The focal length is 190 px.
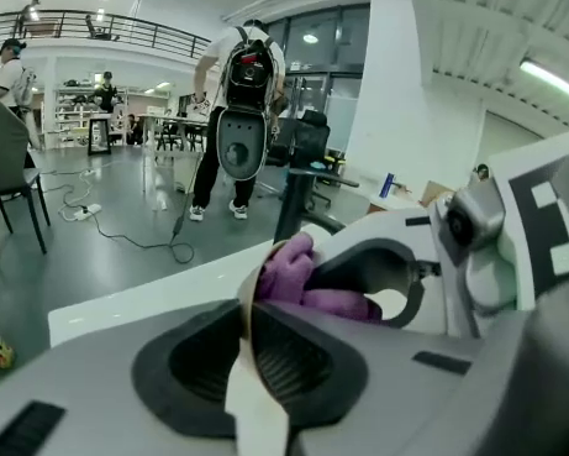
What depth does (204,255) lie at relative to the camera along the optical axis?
0.97 m

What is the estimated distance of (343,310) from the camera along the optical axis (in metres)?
0.11

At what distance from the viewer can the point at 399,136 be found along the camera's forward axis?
2.95 meters

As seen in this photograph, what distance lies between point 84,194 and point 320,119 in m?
2.66

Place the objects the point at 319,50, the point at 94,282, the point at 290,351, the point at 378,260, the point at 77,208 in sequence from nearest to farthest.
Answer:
the point at 290,351
the point at 378,260
the point at 94,282
the point at 77,208
the point at 319,50

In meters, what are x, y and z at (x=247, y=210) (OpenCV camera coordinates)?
(-0.329, -0.154, 1.643)

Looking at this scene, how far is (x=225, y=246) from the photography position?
3.629 ft

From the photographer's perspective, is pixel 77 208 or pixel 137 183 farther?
pixel 137 183

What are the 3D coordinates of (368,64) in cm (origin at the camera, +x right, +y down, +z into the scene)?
(178.9, -302.5, 278.5)

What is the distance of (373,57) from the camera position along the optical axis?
2682mm

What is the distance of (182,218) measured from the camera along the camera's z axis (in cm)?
120.1

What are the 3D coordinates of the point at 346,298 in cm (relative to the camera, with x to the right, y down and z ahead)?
(4.0, 4.4, 11.6)

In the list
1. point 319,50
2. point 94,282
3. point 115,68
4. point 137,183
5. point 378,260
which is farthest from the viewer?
point 319,50

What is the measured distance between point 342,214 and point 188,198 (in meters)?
1.72

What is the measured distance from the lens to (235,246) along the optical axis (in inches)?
44.90

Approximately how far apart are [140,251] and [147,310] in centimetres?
86.7

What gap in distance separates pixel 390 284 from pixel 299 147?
2170 millimetres

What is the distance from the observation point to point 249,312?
0.10 m

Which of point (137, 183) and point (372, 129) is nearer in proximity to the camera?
point (137, 183)

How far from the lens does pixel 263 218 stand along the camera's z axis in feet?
5.32

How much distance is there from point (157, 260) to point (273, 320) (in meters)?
0.97

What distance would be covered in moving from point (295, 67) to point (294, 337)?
5.48 m

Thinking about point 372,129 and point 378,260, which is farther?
point 372,129
